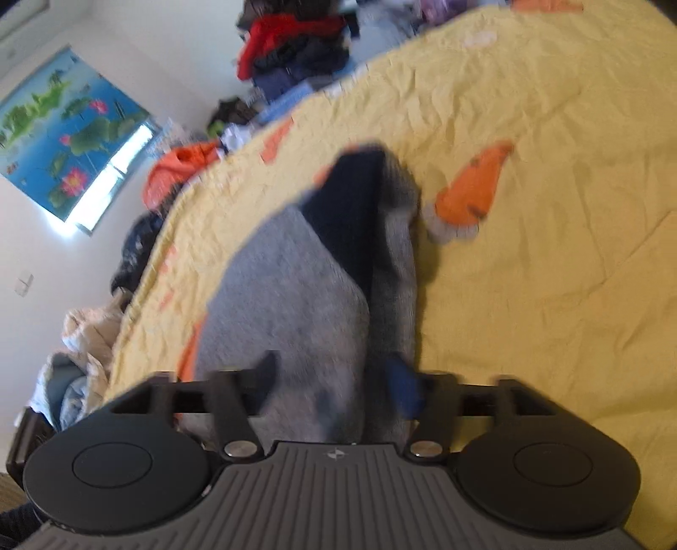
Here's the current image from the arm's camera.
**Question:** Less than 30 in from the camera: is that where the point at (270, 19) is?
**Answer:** No.

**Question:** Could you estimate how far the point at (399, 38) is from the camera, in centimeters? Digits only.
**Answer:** 131.0

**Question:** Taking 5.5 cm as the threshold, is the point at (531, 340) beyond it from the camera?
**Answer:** Yes.

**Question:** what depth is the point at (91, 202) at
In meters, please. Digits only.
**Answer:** 1.793

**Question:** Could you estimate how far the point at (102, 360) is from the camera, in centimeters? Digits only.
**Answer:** 79.3

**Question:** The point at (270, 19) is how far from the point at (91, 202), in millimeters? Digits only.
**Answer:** 1780

